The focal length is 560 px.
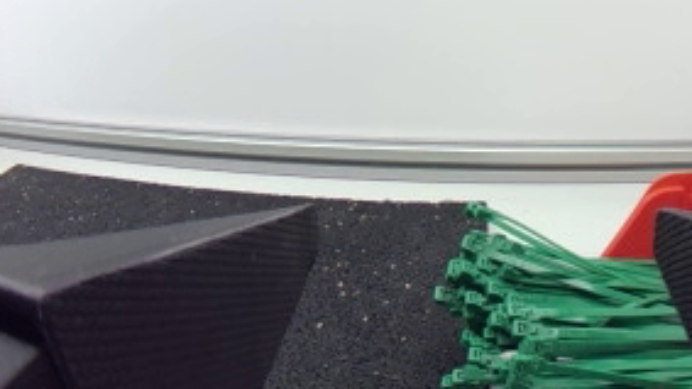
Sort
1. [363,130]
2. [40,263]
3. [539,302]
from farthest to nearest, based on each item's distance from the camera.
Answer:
[363,130] > [539,302] > [40,263]

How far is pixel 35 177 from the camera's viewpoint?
24.46 inches

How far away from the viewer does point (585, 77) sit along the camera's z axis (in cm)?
56.9

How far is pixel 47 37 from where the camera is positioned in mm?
732

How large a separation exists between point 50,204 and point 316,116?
1.104 feet

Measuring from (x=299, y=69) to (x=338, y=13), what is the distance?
0.272 ft

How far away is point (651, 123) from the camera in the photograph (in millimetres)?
572

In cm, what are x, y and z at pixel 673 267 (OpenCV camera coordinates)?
(5.8, 1.6, 8.8)

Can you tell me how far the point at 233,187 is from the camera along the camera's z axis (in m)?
0.633

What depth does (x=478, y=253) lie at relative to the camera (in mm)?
270

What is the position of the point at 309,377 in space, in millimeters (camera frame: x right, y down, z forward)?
(-27, 111, 327)

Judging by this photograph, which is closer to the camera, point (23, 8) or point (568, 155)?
point (568, 155)

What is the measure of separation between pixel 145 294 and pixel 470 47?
575 mm

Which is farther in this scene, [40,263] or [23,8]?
[23,8]

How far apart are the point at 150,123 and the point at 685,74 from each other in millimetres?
687

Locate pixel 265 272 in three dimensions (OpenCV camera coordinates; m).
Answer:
(-0.014, 0.014, 0.095)

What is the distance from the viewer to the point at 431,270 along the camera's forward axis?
1.392ft

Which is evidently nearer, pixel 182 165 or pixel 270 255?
pixel 270 255

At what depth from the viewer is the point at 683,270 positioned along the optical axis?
0.084 m

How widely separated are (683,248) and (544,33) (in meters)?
0.537

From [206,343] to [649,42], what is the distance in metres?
0.607

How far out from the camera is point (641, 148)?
0.558 meters

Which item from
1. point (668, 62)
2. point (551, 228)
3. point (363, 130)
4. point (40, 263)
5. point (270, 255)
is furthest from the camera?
point (363, 130)
